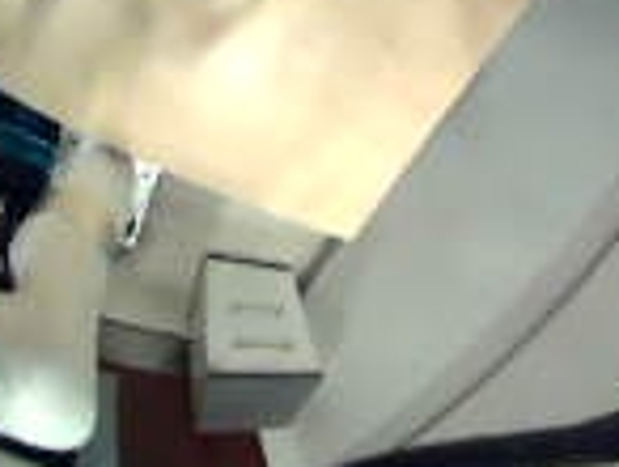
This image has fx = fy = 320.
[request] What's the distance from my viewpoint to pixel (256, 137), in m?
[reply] ~0.360 meters
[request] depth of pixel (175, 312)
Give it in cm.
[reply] ~154.7 centimeters
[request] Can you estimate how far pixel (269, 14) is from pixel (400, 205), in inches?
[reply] ~32.7 inches
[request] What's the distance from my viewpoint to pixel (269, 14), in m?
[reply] ~0.277 meters
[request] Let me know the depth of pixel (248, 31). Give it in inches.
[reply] ~11.2 inches
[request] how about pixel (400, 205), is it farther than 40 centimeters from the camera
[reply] yep
